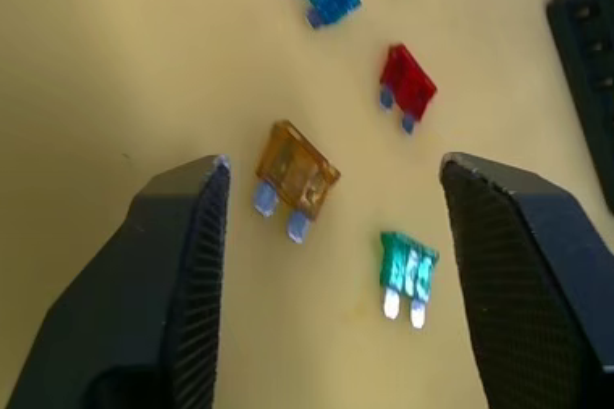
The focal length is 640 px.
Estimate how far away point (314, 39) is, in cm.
15.0
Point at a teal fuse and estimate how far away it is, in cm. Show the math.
Pixel: (409, 265)
Edge pixels: (394, 317), (411, 238)
Apparent span = √((411 - 394)² + (317 - 238)²) = 81 px
True span ≈ 1.8 cm
Distance = focal length × true span / apparent span = 640 × 1.8 / 81 = 14.2 cm
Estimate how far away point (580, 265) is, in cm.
6.5
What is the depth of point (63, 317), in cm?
6.1
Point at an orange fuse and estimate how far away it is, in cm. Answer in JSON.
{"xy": [296, 178], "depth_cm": 13.2}
